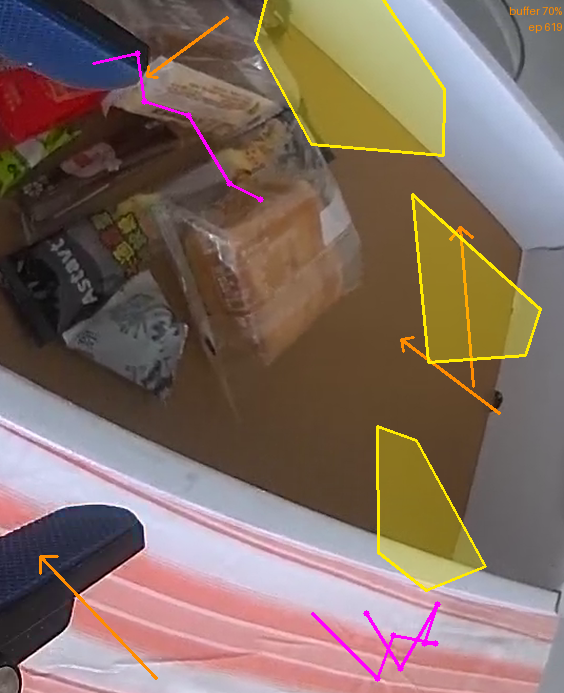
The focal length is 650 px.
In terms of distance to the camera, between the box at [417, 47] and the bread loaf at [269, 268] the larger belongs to the box.
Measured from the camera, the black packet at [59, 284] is 27.3 cm away.
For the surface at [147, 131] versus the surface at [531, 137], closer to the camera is the surface at [147, 131].
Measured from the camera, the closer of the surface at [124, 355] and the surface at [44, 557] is the surface at [44, 557].
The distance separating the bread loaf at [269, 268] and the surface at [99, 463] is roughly 12.1 cm.
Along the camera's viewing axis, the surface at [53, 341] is 28.1 cm out.
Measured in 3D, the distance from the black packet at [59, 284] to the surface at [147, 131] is 8.8 cm.
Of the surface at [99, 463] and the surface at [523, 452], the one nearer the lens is the surface at [99, 463].
